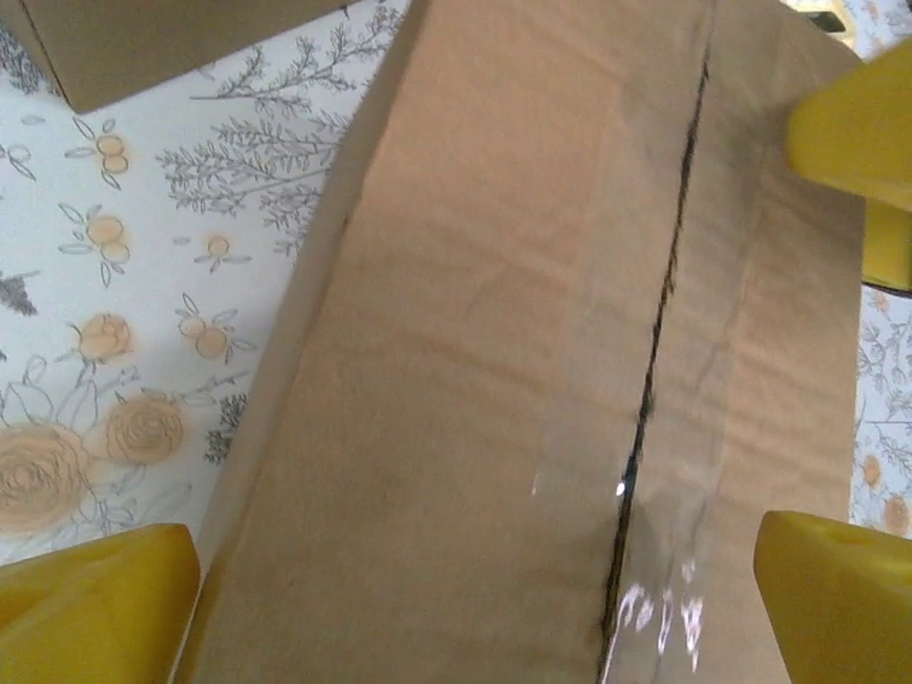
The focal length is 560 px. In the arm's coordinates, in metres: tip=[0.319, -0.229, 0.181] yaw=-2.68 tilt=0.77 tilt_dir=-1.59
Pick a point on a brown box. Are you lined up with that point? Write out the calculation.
Brown box: pixel (103, 50)
Going straight down, the gripper lands at: (471, 546)
Error right in the image ≈ -0.092 m
Error up in the image ≈ 0.165 m
Image right, in the arm's axes = (cos(yaw), sin(yaw)) = (cos(-2.68), sin(-2.68)) = (-0.895, -0.445)
Image up, in the arm's axes = (-sin(yaw), cos(yaw)) = (0.445, -0.895)
Move = error right · image right + error up · image up = -0.092 · (-0.895, -0.445) + 0.165 · (0.445, -0.895) = (0.156, -0.107) m
Goal = tip + move = (0.319, -0.229) + (0.156, -0.107) = (0.475, -0.336) m
Length of the move = √(0.156² + (-0.107)²) = 0.189 m
Lined up (within 0.02 m)? 0.189 ≥ 0.02, so no
